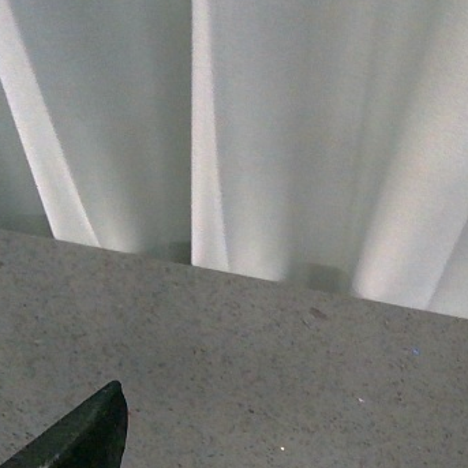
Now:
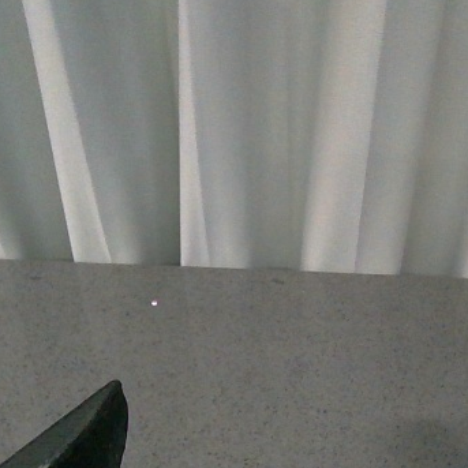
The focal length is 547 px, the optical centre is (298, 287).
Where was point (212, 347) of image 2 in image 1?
[208, 432]
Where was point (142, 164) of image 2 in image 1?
[141, 128]
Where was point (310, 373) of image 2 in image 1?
out of view
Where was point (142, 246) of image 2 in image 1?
[141, 236]
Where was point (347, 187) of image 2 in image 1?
[439, 212]
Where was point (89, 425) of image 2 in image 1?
on the gripper
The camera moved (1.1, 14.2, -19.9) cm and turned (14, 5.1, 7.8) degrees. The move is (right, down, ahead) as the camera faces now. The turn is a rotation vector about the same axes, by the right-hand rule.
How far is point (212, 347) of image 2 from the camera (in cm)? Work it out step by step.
Same point in image 1: (208, 432)
Lens distortion: small
Corrected for the turn = (208, 432) rotated by (-14, -5.1, -7.8) degrees = (178, 609)
Parallax in y = 609 - 347 = 262 px
Pixels from centre = 609 - 287 = 322 px
Depth = (focal length * move down - pixels from centre * move ahead) / parallax = (547 * 14.2 - 322 * (-19.9)) / 262 = (7767.4 - (-6407.8)) / 262 = 14175.2 / 262 = 54.1 cm
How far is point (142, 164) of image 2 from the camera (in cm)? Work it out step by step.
Same point in image 1: (141, 128)
Lens distortion: small
Corrected for the turn = (141, 128) rotated by (-14, -5.1, -7.8) degrees = (82, 289)
Parallax in y = 289 - 164 = 125 px
Pixels from centre = 289 - 287 = 2 px
Depth = (focal length * move down - pixels from centre * move ahead) / parallax = (547 * 14.2 - 2 * (-19.9)) / 125 = (7767.4 - (-39.8)) / 125 = 7807.2 / 125 = 62.5 cm
